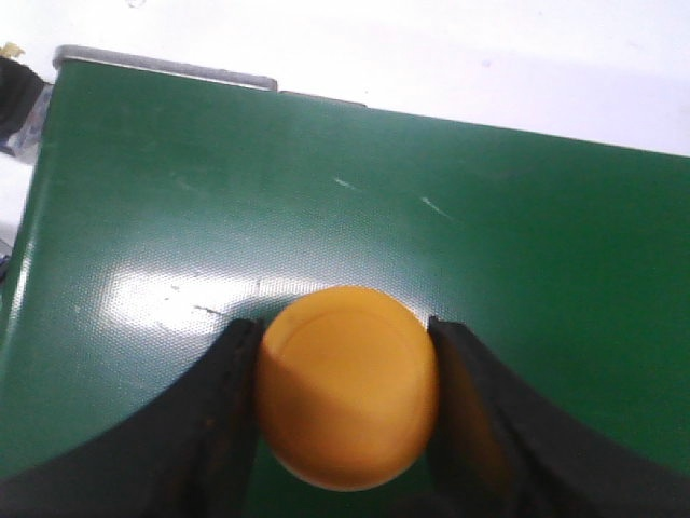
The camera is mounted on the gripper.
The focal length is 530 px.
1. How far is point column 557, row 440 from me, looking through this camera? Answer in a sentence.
Seen from the camera, point column 557, row 440 lies at a depth of 7.4cm.
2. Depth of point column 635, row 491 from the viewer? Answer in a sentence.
The estimated depth of point column 635, row 491 from the camera is 6.2cm.
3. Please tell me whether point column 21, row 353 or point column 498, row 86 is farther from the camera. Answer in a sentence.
Given point column 21, row 353 and point column 498, row 86, the farther one from the lens is point column 498, row 86.
